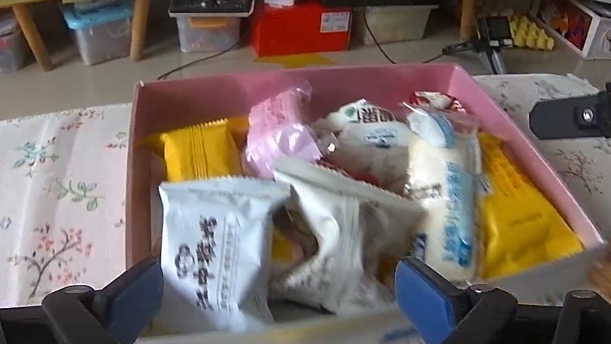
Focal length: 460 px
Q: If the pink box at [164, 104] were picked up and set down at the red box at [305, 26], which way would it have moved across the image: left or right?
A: right
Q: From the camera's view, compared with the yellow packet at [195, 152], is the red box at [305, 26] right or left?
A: right
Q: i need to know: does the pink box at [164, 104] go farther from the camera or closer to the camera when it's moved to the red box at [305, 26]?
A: farther
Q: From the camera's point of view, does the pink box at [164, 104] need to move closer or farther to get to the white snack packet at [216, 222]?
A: closer
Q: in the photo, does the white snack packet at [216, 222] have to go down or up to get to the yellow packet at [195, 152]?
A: up
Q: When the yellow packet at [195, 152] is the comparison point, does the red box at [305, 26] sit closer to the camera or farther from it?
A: farther
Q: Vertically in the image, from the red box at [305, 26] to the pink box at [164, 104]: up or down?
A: down
